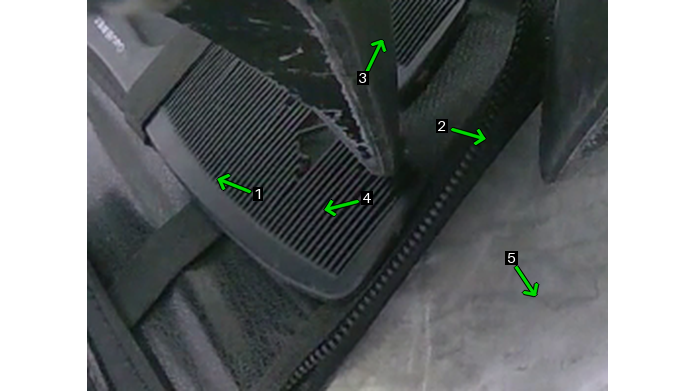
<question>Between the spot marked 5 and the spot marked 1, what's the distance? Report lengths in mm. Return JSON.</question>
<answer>{"result_mm": 85}</answer>
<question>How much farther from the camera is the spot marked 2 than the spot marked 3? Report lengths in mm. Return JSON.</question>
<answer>{"result_mm": 39}</answer>
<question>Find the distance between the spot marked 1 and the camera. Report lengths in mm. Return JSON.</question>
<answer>{"result_mm": 189}</answer>
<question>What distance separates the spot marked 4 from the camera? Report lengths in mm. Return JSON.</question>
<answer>{"result_mm": 164}</answer>
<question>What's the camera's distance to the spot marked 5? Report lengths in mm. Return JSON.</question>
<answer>{"result_mm": 136}</answer>
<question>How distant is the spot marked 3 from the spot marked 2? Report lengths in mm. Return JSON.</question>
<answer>{"result_mm": 46}</answer>
